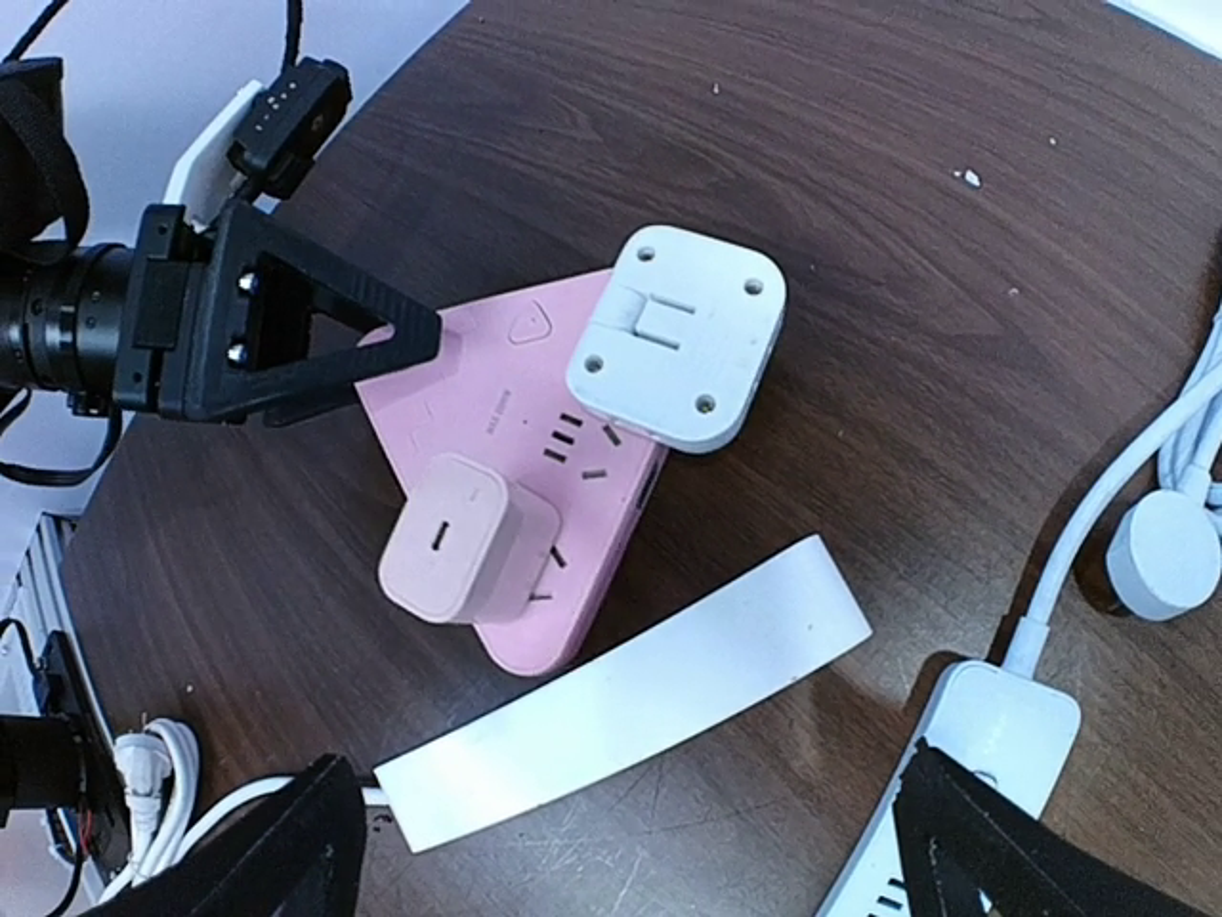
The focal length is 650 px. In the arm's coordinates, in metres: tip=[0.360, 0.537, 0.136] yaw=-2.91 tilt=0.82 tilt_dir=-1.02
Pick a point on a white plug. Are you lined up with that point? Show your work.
White plug: at (1165, 554)
Going straight down, the gripper lands at: (746, 735)
Error right in the image ≈ 0.133 m
Error up in the image ≈ 0.036 m
Image right, in the arm's axes = (cos(yaw), sin(yaw)) = (cos(-2.91), sin(-2.91)) = (-0.973, -0.230)
Image up, in the arm's axes = (-sin(yaw), cos(yaw)) = (0.230, -0.973)
Move = error right × image right + error up × image up = 0.133 × (-0.973, -0.230) + 0.036 × (0.230, -0.973) = (-0.121, -0.066) m
Target = tip + move = (0.360, 0.537) + (-0.121, -0.066) = (0.239, 0.471) m
Distance to move = √((-0.121)² + (-0.066)²) = 0.138 m
Lined up (within 0.02 m)? 0.138 ≥ 0.02, so no
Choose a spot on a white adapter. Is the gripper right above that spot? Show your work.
White adapter: at (676, 344)
Going straight down, the gripper lands at: (746, 735)
Error right in the image ≈ -0.003 m
Error up in the image ≈ 0.112 m
Image right, in the arm's axes = (cos(yaw), sin(yaw)) = (cos(-2.91), sin(-2.91)) = (-0.973, -0.230)
Image up, in the arm's axes = (-sin(yaw), cos(yaw)) = (0.230, -0.973)
Move = error right × image right + error up × image up = -0.003 × (-0.973, -0.230) + 0.112 × (0.230, -0.973) = (0.029, -0.108) m
Target = tip + move = (0.360, 0.537) + (0.029, -0.108) = (0.389, 0.429) m
Distance to move = √(0.029² + (-0.108)²) = 0.112 m
Lined up (within 0.02 m)? 0.112 ≥ 0.02, so no
